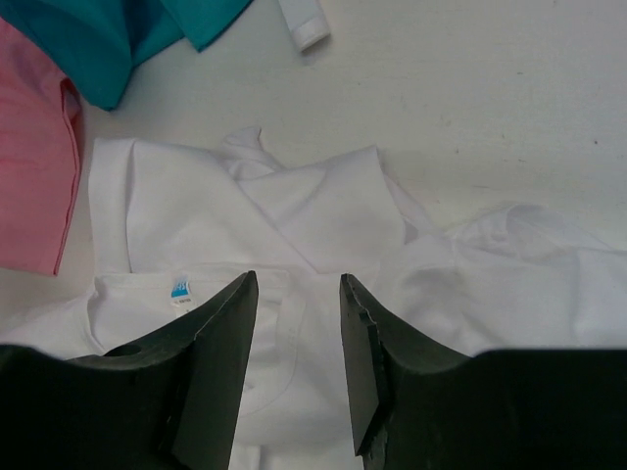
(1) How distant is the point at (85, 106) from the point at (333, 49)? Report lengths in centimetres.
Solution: Around 28.6 cm.
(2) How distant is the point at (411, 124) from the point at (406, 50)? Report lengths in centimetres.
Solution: Around 6.5 cm.
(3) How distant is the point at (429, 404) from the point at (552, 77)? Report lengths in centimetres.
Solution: Around 28.5 cm.
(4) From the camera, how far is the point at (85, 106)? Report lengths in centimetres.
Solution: Around 41.9 cm.
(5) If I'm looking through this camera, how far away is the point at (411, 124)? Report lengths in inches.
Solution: Around 11.2 in.
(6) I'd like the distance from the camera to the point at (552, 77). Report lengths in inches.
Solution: Around 10.1 in.
